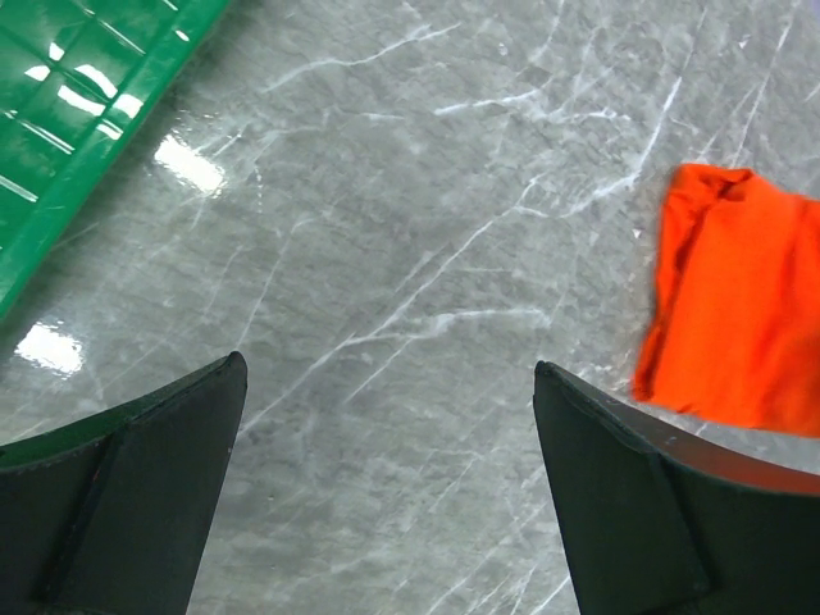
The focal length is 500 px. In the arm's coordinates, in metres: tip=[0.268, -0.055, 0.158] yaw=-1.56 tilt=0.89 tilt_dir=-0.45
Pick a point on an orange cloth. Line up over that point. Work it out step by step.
Orange cloth: at (730, 355)
Where the gripper would land: (272, 315)
Offset right in the picture: about 0.394 m
Offset up in the picture: about -0.053 m
Picture right, in the arm's axes = (cos(yaw), sin(yaw)) = (cos(-1.56), sin(-1.56)) = (0.011, -1.000)
Picture up, in the arm's axes = (-sin(yaw), cos(yaw)) = (1.000, 0.011)
Move = offset right * picture right + offset up * picture up = 0.394 * (0.011, -1.000) + (-0.053) * (1.000, 0.011) = (-0.049, -0.395) m
Target = tip + move = (0.268, -0.055) + (-0.049, -0.395) = (0.219, -0.450) m
Length of the move = sqrt((-0.049)^2 + (-0.395)^2) = 0.398 m
Lined up to begin with (within 0.02 m)? 0.398 >= 0.02, so no
